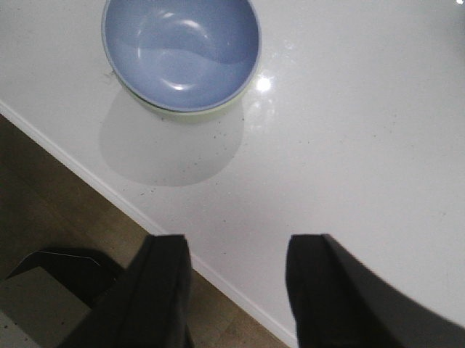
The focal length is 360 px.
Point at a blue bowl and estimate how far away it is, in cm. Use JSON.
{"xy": [184, 54], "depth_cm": 36.7}
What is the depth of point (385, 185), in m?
0.35
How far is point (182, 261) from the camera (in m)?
0.10
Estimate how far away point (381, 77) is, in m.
0.40
